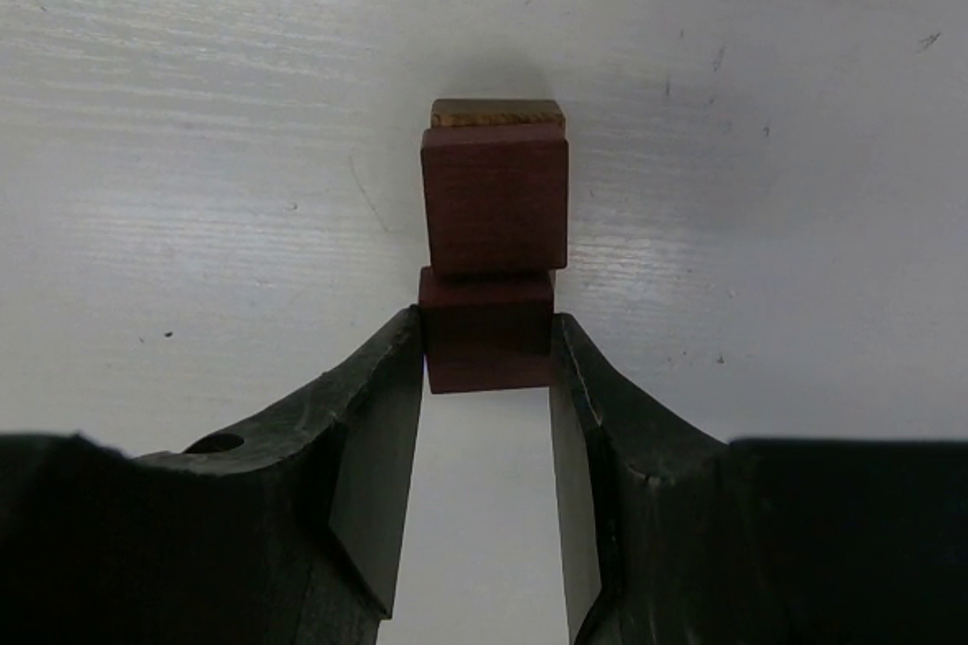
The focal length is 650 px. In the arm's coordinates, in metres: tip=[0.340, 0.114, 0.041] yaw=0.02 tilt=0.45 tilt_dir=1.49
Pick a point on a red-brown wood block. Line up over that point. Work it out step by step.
Red-brown wood block: at (487, 327)
Spot straight below the gripper: (485, 327)
Gap right in the picture ≈ 0.000 m
Gap up in the picture ≈ 0.002 m
Picture right, in the arm's axes = (cos(yaw), sin(yaw)) = (cos(0.02), sin(0.02)) = (1.000, 0.020)
Picture up, in the arm's axes = (-sin(yaw), cos(yaw)) = (-0.020, 1.000)
Move = gap right × picture right + gap up × picture up = 0.000 × (1.000, 0.020) + 0.002 × (-0.020, 1.000) = (0.000, 0.002) m
Target = tip + move = (0.340, 0.114) + (0.000, 0.002) = (0.340, 0.116) m
Distance to move = √(0.000² + 0.002²) = 0.002 m
Lined up already (within 0.02 m)? 0.002 < 0.02, so yes
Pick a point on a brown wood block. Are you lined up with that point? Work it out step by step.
Brown wood block: at (493, 178)
Spot straight below the gripper: (485, 327)
Gap right in the picture ≈ 0.002 m
Gap up in the picture ≈ 0.037 m
Picture right, in the arm's axes = (cos(yaw), sin(yaw)) = (cos(0.02), sin(0.02)) = (1.000, 0.020)
Picture up, in the arm's axes = (-sin(yaw), cos(yaw)) = (-0.020, 1.000)
Move = gap right × picture right + gap up × picture up = 0.002 × (1.000, 0.020) + 0.037 × (-0.020, 1.000) = (0.001, 0.037) m
Target = tip + move = (0.340, 0.114) + (0.001, 0.037) = (0.341, 0.151) m
Distance to move = √(0.001² + 0.037²) = 0.037 m
Lined up (within 0.02 m)? 0.037 ≥ 0.02, so no
